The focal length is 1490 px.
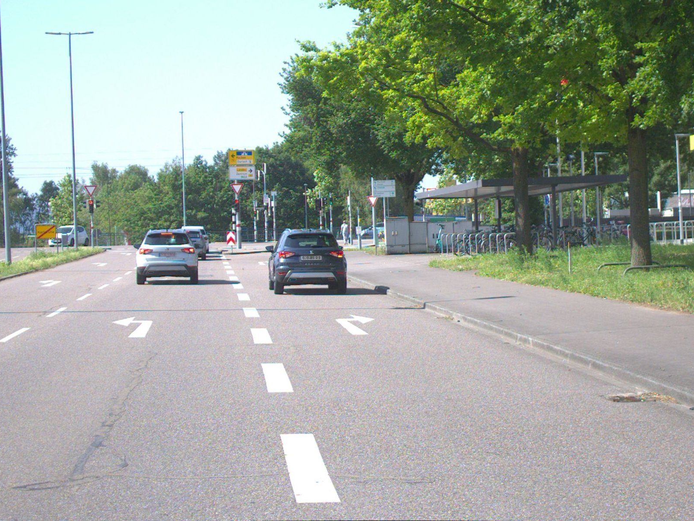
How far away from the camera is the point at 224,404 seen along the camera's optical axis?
13.2m

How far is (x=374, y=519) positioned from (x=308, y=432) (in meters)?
3.44

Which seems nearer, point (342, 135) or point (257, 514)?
point (257, 514)

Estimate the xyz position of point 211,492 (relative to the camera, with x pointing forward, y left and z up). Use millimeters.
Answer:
(8822, 802, -1361)

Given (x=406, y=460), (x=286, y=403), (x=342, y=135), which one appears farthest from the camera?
(x=342, y=135)

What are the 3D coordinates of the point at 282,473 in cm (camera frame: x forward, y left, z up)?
(939, 41, -134)

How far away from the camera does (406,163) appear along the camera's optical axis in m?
67.4

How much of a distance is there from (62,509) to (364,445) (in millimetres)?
2964

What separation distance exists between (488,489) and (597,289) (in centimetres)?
2012

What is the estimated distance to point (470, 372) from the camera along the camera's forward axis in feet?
52.2

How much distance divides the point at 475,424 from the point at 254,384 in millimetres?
3724

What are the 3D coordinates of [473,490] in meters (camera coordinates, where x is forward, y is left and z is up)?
(8.74, -0.74, -1.34)

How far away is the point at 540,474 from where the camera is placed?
9.32 metres

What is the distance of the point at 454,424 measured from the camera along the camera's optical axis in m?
11.7

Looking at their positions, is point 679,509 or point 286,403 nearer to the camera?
point 679,509

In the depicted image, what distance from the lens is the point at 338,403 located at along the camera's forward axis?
13.1 meters

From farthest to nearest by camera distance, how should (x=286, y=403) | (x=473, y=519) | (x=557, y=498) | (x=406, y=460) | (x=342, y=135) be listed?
(x=342, y=135) > (x=286, y=403) > (x=406, y=460) > (x=557, y=498) > (x=473, y=519)

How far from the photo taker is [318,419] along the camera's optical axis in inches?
478

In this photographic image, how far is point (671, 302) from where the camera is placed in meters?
23.9

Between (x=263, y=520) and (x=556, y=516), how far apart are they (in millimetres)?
1565

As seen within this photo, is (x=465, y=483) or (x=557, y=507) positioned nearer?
(x=557, y=507)

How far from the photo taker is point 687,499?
332 inches

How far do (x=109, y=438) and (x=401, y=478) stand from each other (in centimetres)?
263
